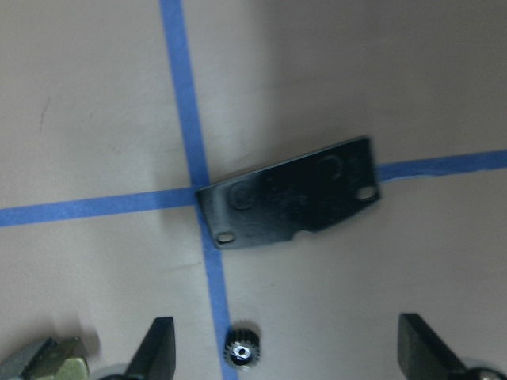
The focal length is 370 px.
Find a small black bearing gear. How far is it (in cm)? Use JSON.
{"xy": [242, 351], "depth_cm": 21.5}
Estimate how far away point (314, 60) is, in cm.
17.3
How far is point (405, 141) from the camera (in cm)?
18.6
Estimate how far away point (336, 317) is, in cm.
21.7
